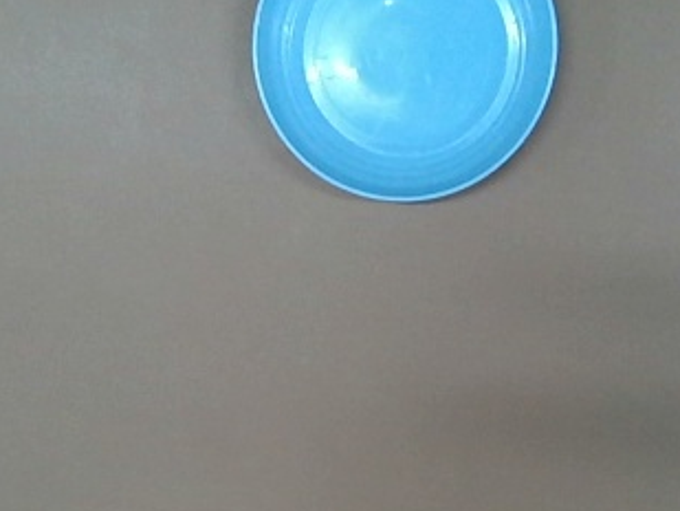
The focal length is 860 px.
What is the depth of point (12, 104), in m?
0.596
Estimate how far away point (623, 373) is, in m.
0.613
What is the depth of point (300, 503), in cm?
64.1
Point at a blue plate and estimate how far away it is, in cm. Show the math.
Pixel: (403, 20)
Edge pixels: (254, 44), (557, 44)
Size in the image = 557 - 254 = 303 px
Real size: about 19.9 cm
Distance from the camera = focal length * real size / size in the image = 860 * 19.9 / 303 = 56.5 cm
